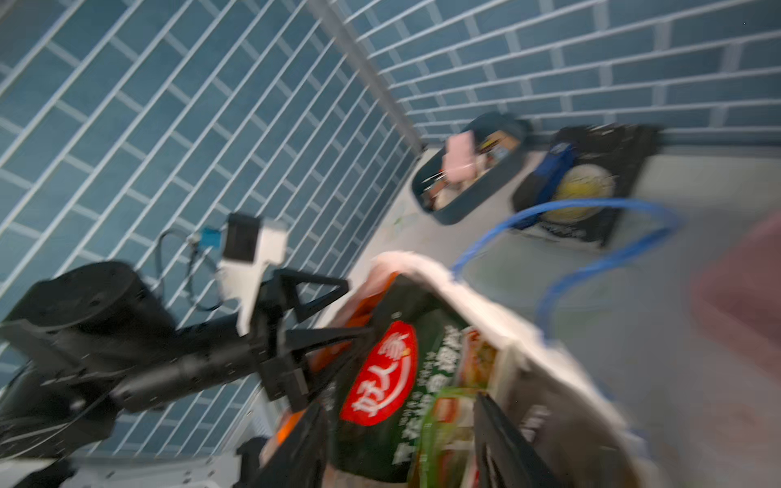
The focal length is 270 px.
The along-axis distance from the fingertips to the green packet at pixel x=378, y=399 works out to 12.6 cm.
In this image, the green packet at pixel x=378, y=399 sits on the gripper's left.
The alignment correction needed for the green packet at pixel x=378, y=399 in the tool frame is 1.8 cm to the left and 16.3 cm down.
